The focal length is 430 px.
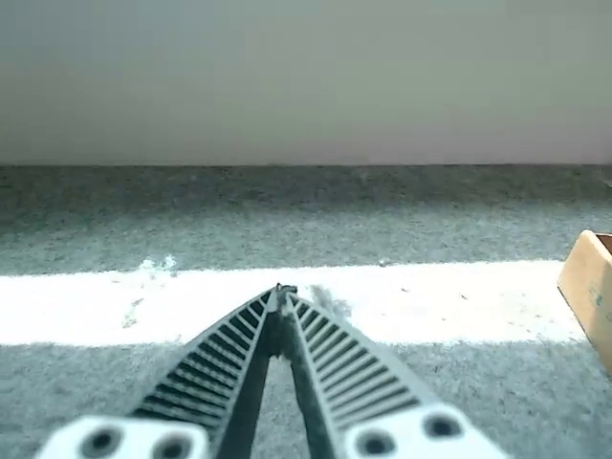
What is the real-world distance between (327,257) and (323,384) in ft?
0.835

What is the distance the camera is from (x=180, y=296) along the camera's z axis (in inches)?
11.86

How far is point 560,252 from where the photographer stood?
0.368 m

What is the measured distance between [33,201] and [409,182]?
36.4cm

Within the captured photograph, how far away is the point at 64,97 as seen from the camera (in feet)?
1.361

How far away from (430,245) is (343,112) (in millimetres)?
173

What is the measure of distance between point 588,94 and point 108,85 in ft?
1.626

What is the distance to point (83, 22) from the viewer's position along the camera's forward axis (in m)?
0.380

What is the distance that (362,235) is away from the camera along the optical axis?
0.374 meters

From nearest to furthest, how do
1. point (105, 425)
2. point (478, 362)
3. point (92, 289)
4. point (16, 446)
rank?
point (105, 425) < point (16, 446) < point (478, 362) < point (92, 289)

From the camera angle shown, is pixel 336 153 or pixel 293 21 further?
pixel 336 153

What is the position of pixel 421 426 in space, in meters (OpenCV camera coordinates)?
(0.020, 0.034, 0.075)

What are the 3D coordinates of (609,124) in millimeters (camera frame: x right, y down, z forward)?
(345, -119, 490)

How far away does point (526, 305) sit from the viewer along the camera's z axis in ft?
1.025

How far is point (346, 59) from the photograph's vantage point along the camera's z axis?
0.420 meters

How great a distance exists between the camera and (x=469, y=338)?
0.931 ft

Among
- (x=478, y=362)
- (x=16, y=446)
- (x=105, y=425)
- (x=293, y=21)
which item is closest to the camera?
(x=105, y=425)

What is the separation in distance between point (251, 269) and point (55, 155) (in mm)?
272

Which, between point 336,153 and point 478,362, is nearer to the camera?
point 478,362

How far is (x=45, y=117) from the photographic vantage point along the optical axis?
0.425m

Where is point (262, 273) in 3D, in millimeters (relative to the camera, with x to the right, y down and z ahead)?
(-33, 33, 327)

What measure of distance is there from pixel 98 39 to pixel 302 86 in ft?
0.625

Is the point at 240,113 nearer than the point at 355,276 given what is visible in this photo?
No
